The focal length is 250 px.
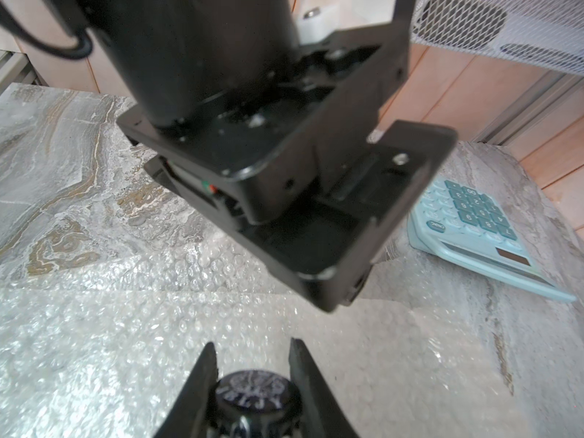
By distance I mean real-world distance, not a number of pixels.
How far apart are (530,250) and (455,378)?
0.635 feet

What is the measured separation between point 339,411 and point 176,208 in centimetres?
20.1

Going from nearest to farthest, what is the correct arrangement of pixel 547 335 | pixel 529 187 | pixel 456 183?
pixel 547 335
pixel 456 183
pixel 529 187

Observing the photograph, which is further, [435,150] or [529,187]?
[529,187]

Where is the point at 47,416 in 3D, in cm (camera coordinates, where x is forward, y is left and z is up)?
(12.4, 14.1, -10.7)

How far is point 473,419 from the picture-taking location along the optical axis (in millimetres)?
201

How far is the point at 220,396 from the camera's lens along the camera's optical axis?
69mm

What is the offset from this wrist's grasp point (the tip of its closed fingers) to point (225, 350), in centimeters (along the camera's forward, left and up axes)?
(7.6, 3.5, -3.8)

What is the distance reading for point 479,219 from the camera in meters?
0.28

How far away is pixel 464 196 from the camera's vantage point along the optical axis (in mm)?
300

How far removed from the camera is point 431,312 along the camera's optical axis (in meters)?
0.24

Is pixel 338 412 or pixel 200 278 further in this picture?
pixel 200 278

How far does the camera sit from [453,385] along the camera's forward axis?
0.689 feet

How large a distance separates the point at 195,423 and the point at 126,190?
8.44 inches

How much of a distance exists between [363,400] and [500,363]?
0.13 meters

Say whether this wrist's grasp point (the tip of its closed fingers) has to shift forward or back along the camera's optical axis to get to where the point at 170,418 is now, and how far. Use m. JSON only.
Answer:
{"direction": "back", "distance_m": 0.037}

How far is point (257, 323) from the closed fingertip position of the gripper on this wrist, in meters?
0.10

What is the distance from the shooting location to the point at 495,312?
25.8 cm

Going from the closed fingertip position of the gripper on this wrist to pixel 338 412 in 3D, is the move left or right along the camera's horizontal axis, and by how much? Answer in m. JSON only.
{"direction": "right", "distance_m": 0.025}

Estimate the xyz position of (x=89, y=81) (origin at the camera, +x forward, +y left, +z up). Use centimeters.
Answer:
(28.6, 26.7, 17.0)

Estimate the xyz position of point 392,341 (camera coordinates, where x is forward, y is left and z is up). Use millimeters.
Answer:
(213, -79, -92)

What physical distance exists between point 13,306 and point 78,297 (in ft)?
0.13

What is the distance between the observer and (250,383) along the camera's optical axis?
0.240ft

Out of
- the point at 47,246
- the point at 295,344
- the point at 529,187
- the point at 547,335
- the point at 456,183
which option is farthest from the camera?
the point at 529,187

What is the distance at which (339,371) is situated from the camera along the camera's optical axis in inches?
7.43

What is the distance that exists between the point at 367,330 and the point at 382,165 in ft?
0.58

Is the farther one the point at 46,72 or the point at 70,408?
the point at 46,72
